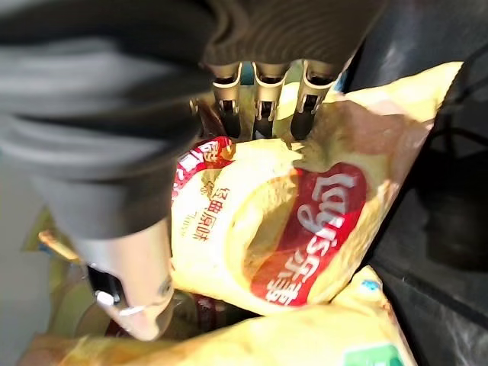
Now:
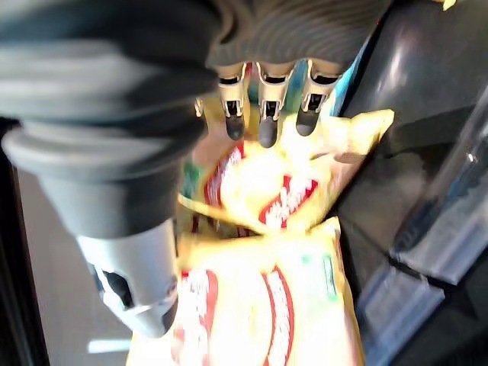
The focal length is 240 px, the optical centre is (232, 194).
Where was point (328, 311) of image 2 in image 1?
out of view
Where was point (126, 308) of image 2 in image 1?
on the gripper
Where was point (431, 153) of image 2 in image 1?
out of view
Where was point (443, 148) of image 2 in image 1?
out of view
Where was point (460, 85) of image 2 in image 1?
out of view
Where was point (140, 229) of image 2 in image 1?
on the gripper
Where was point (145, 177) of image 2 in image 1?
on the gripper
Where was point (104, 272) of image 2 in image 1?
on the gripper
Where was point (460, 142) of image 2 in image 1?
out of view
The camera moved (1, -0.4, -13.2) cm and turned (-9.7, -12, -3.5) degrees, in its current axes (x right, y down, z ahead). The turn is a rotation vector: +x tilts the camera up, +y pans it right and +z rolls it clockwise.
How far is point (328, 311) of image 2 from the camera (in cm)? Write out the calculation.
Same point in image 1: out of view, so can't triangulate
Depth ~ 21.8 cm
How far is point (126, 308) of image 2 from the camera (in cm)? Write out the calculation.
Same point in image 1: it moves with the camera, so can't triangulate
Depth ~ 7.2 cm
